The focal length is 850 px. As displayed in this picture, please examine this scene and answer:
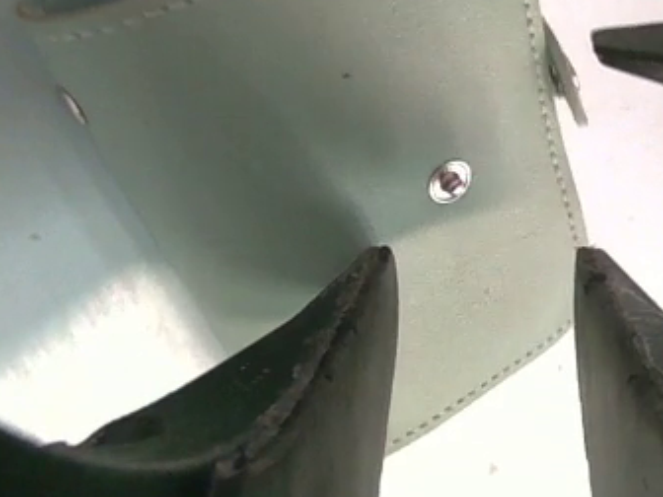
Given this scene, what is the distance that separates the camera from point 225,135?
0.132 m

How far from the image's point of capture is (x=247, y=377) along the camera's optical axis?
0.304 feet

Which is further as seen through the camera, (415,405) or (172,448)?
(415,405)

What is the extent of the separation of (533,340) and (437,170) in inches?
1.93

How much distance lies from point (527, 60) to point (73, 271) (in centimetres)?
8.3

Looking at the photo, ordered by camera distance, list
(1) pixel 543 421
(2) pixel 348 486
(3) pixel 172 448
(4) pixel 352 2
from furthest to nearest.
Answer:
(1) pixel 543 421 → (4) pixel 352 2 → (2) pixel 348 486 → (3) pixel 172 448

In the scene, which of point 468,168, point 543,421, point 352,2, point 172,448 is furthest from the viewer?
point 543,421

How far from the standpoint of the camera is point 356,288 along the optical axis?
0.121 meters

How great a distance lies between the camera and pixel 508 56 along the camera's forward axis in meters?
0.140

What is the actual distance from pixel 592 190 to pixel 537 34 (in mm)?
111

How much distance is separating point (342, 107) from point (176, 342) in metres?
0.058

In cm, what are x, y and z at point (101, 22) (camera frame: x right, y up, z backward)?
(-3.1, 3.1, -12.0)

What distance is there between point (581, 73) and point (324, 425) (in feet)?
0.539

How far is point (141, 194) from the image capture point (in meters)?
0.139

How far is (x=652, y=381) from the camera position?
8.3 centimetres

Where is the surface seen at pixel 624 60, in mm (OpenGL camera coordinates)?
(58, 37, -159)

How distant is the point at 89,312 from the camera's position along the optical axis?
153mm

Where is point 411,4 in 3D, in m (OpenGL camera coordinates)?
(0.012, 0.038, -0.129)

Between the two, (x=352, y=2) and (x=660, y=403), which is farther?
(x=352, y=2)

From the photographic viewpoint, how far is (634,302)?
4.27 inches

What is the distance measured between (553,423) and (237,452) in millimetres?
214

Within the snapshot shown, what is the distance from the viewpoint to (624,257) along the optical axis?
0.865ft

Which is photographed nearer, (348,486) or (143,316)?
(348,486)
